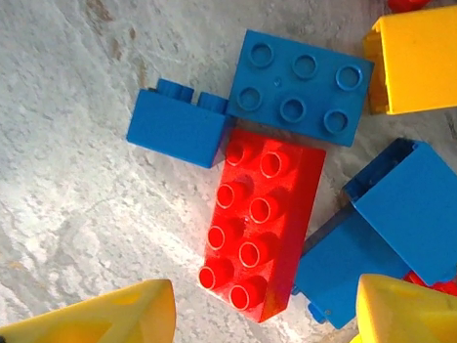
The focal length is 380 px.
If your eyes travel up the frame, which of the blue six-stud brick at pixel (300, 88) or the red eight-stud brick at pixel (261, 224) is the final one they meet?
the blue six-stud brick

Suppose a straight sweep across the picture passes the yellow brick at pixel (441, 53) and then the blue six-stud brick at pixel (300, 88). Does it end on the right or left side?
left

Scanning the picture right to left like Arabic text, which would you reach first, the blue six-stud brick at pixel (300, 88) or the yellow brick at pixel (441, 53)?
the yellow brick

